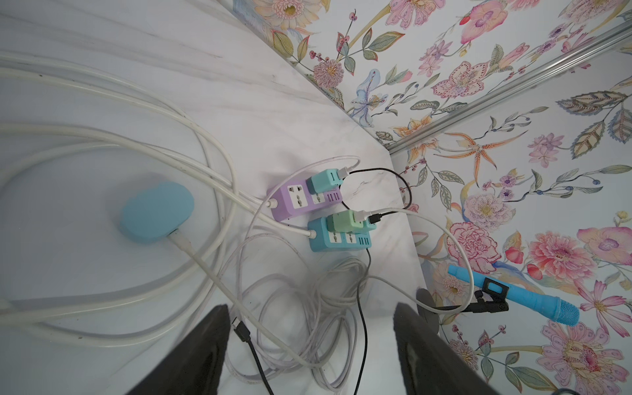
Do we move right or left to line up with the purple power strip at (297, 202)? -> Pretty sure it's left.
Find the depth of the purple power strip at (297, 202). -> 329 millimetres or so.
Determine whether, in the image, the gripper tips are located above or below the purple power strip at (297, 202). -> The gripper tips appear below the purple power strip at (297, 202) in the image.
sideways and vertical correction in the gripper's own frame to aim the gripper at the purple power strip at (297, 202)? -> It's 23 millimetres to the left and 72 millimetres down.
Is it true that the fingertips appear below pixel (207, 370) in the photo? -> No.
